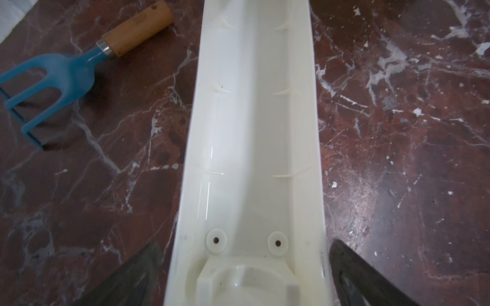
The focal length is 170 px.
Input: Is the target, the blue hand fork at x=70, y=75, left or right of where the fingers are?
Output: left
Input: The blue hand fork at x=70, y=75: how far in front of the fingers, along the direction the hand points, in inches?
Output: 4.8 in
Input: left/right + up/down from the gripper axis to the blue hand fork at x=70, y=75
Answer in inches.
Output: left: 6.8 in; up: 2.9 in
